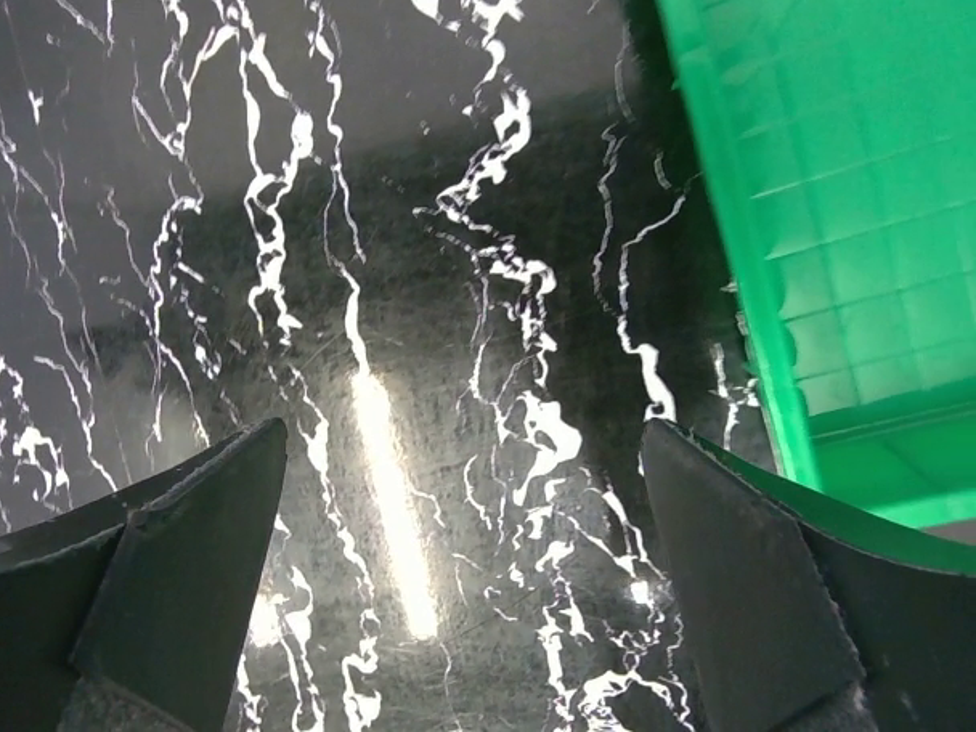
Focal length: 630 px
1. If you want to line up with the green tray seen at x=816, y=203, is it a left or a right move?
right
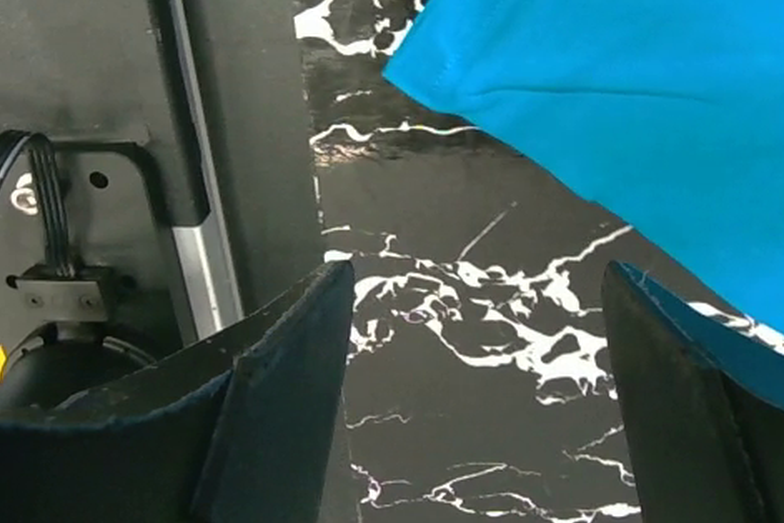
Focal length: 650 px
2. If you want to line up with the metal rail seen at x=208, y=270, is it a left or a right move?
left
